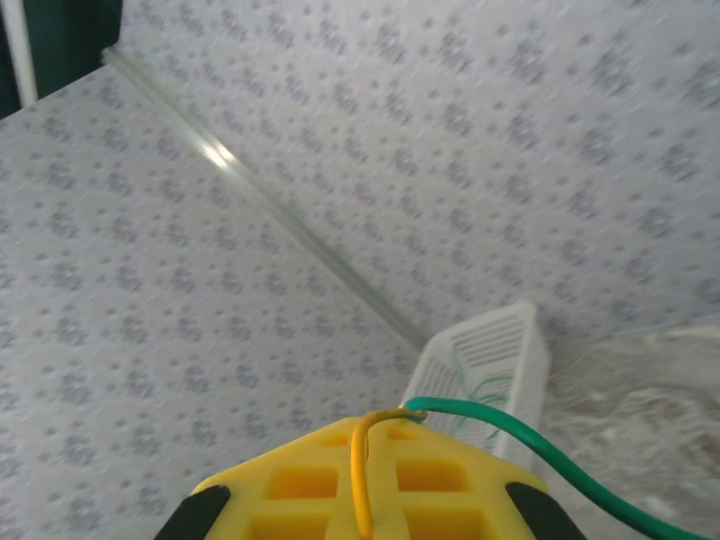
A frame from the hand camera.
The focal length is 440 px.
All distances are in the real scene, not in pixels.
**Question:** What's the distance between pixel <258, 176> and pixel <29, 136>? Tell me briefly.
**Answer:** Roughly 14.8 in in a straight line.

**Question:** what depth is pixel <284, 242> at
Tell me briefly.
**Answer:** Approximately 35.6 in.

**Question:** Now find how far pixel <467, 186> is from pixel <405, 152>. Tell me briefly.
**Answer:** About 4.2 in apart.

**Question:** Estimate the distance from the camera to pixel <467, 186>. Tell me briefly.
**Answer:** It's roughly 25.7 in from the lens.

**Question:** I need to know: is pixel <29, 136> over 20 in from the camera? Return a boolean.
**Answer:** True

**Question:** Find the distance between pixel <258, 176> and the camera. Tell me briefly.
**Answer:** 34.8 in.

**Question:** Let me know the depth of pixel <362, 231>. Tell me briefly.
**Answer:** Approximately 33.2 in.

